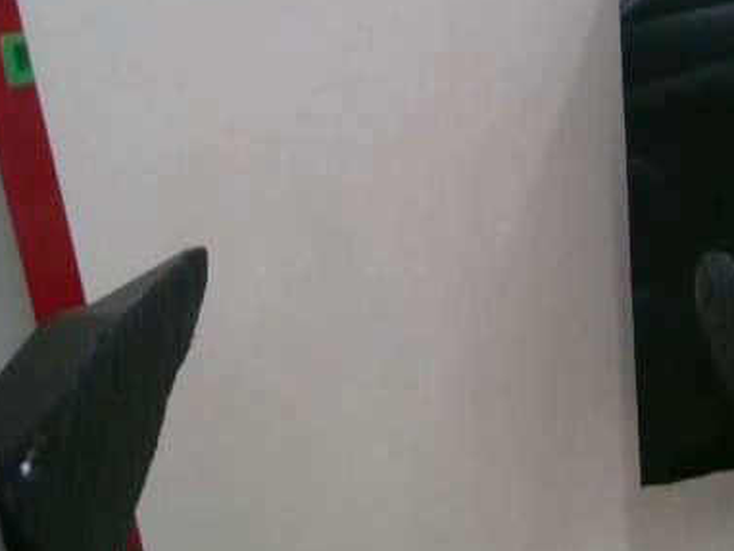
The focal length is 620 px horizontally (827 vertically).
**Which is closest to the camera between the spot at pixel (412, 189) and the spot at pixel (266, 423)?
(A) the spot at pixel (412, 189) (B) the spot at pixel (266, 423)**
(A) the spot at pixel (412, 189)

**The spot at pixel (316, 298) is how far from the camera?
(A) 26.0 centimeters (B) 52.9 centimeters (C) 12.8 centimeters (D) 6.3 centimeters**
(B) 52.9 centimeters

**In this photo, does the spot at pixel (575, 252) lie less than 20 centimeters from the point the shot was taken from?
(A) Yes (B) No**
(B) No

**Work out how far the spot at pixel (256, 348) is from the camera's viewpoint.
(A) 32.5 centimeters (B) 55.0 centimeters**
(B) 55.0 centimeters

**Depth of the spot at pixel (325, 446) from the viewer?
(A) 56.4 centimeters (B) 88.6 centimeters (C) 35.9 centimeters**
(A) 56.4 centimeters

